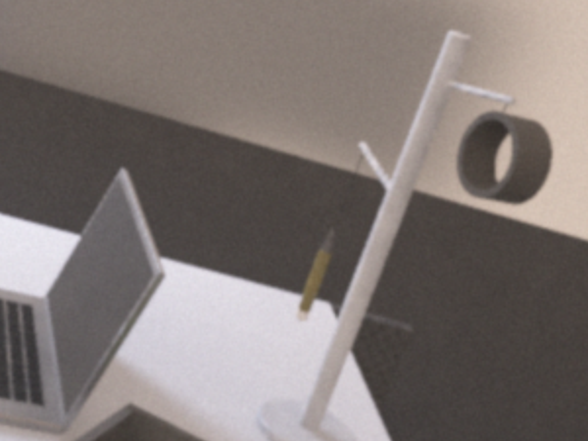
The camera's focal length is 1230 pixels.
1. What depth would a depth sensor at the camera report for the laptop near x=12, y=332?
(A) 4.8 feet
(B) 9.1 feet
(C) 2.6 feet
A
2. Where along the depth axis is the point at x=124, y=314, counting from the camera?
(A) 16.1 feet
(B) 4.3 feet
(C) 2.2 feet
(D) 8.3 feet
B
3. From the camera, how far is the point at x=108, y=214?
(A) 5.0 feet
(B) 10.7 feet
A
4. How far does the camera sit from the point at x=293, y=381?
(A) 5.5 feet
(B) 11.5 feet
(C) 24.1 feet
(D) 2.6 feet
A
